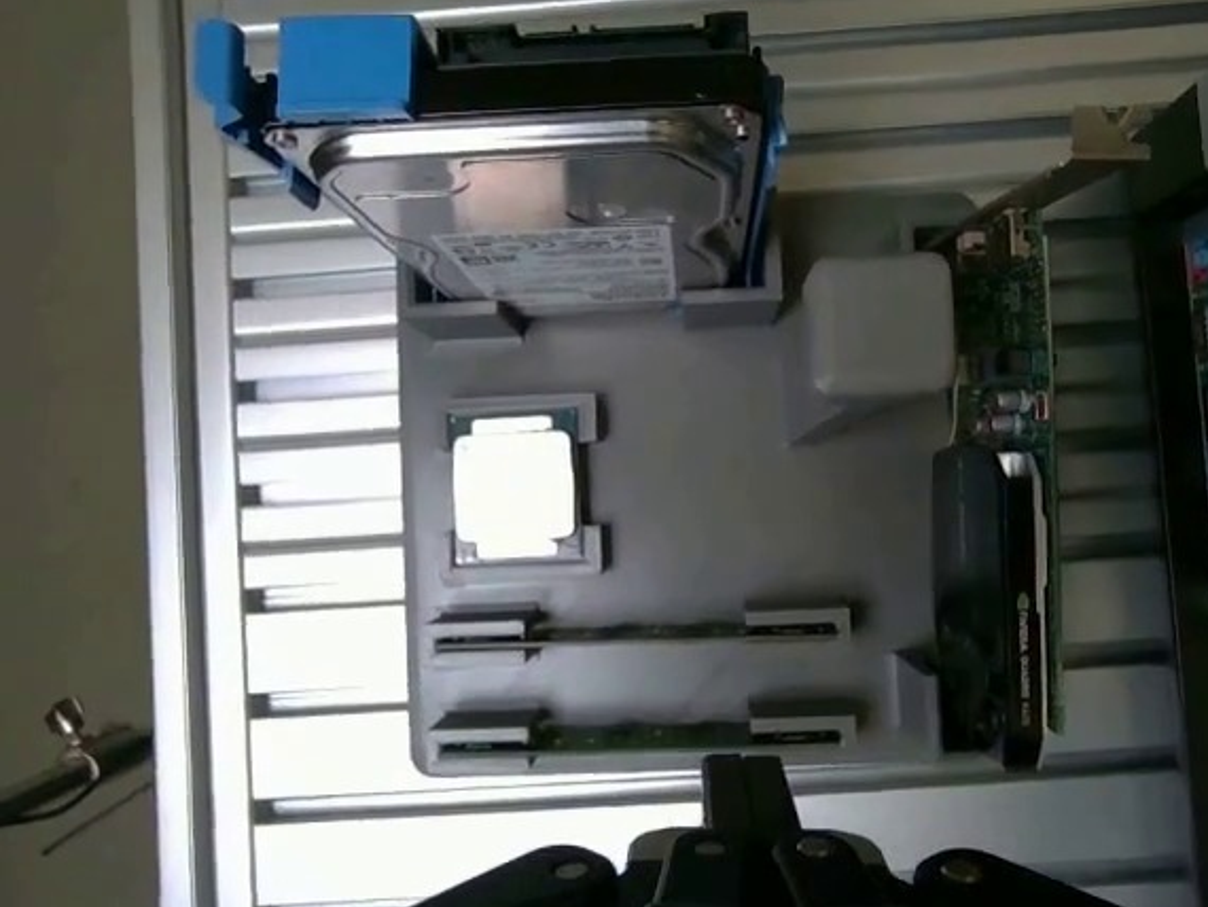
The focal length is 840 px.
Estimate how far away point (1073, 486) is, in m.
0.31
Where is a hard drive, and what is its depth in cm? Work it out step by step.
Pixel: (577, 170)
Endpoints: (278, 167), (774, 164)
Size in the image = sqrt((774 - 278)^2 + (167 - 164)^2) = 496 px
Real size: about 10.9 cm
Depth = focal length * real size / size in the image = 840 * 10.9 / 496 = 18.5 cm
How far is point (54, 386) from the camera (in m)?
1.28
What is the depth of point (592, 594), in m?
0.30
